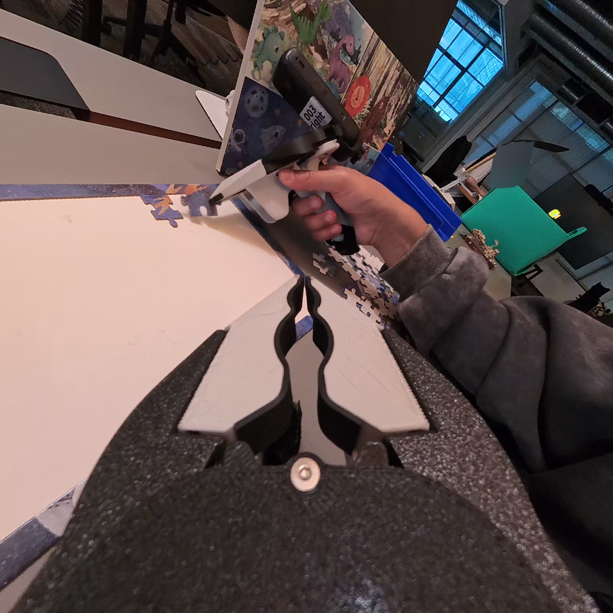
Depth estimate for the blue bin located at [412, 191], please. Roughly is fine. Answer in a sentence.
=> The depth is 0.52 metres.
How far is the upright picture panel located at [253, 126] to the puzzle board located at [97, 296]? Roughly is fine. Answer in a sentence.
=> My estimate is 0.27 metres.
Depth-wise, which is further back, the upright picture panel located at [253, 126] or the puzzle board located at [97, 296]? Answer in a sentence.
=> The upright picture panel sits farther back.
